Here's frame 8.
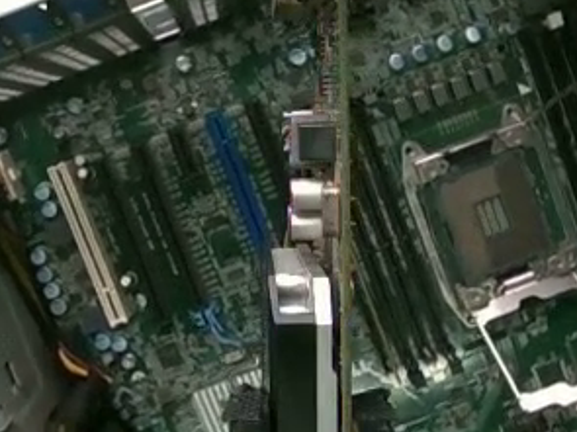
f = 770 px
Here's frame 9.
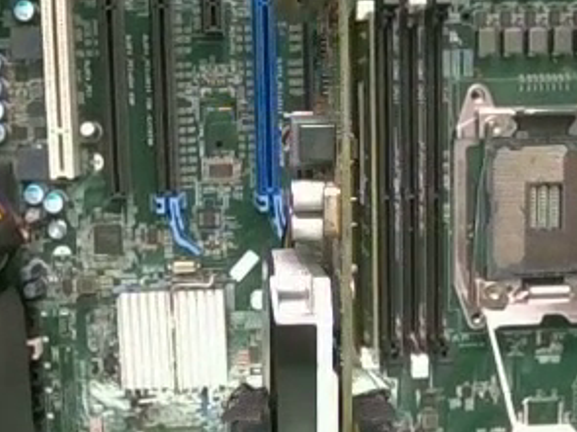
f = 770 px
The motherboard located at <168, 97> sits 306 mm from the camera.
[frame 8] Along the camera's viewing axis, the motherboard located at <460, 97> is 394 mm out.
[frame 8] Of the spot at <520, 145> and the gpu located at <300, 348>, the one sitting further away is the spot at <520, 145>.
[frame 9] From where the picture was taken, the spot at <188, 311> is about 322 mm away.
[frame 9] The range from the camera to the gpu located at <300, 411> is 136 mm.
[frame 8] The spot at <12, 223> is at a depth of 389 mm.
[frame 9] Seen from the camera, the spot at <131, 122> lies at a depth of 312 mm.
